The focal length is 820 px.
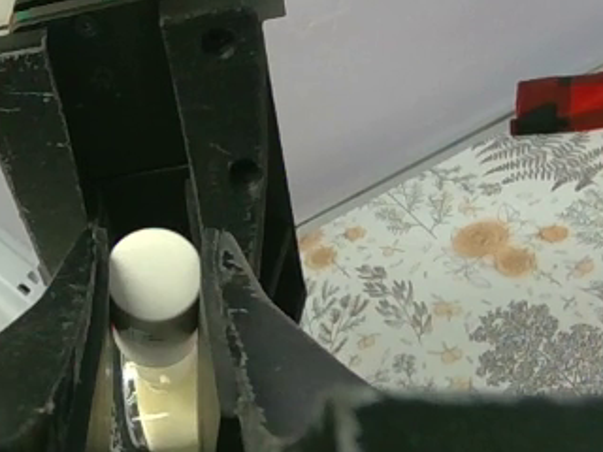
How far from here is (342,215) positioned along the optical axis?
803 millimetres

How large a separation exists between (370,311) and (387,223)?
4.25 inches

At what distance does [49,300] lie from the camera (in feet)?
0.341

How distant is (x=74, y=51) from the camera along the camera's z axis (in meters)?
0.192

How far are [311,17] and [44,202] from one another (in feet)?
2.093

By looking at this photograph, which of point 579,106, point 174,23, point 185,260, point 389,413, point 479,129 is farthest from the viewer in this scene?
point 479,129

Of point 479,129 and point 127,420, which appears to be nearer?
point 127,420

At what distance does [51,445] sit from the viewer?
5.8 cm

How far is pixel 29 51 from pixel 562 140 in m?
0.653

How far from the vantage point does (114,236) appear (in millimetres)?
222

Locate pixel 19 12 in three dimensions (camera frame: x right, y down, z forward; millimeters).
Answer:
(-70, -53, 191)

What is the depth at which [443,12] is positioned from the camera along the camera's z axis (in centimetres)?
83.1

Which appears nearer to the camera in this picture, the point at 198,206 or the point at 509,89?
the point at 198,206

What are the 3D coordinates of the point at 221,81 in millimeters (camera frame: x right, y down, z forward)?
(-19, -33, 187)

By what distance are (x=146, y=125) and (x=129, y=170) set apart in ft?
0.048

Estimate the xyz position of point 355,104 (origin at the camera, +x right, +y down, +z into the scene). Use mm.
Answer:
(52, -126, 857)

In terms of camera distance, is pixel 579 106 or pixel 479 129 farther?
pixel 479 129

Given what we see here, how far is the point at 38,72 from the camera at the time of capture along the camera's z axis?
0.180 m

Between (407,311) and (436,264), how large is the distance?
52 mm

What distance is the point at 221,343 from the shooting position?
0.311ft

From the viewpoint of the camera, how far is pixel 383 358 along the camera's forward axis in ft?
2.136

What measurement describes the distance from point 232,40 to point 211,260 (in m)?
0.079

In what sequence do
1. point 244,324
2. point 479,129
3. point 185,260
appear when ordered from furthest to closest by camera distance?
point 479,129, point 185,260, point 244,324
